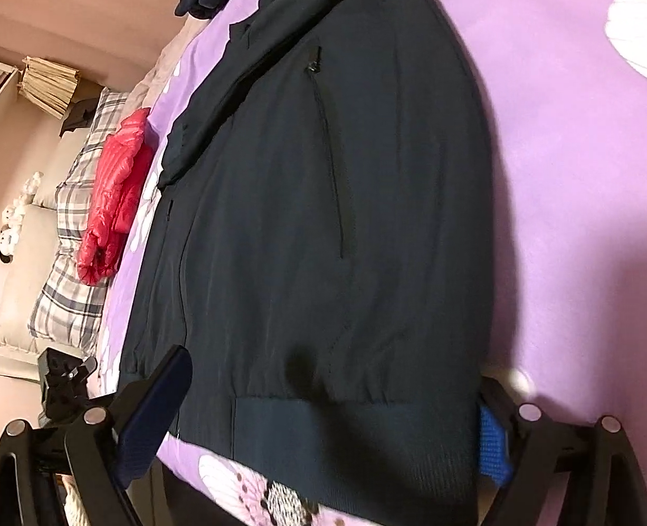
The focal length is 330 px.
Question: Can you tell how far the dark navy jacket seen at (308, 210) is from the camera? [meters]
Answer: approx. 0.18 meters

Question: How far off is the red garment seen at (116, 195) from whoever took this picture? [meters]
Answer: approx. 0.79 meters

Question: Report the depth value at the lilac bedspread seen at (583, 179). [meters]
Answer: approx. 0.08 meters

Question: Work out whether the point at (111, 68) or the point at (133, 394) is the more distant one.
Answer: the point at (111, 68)

Question: How far away from the viewer does the point at (435, 228) sit? [meters]
Answer: approx. 0.12 meters

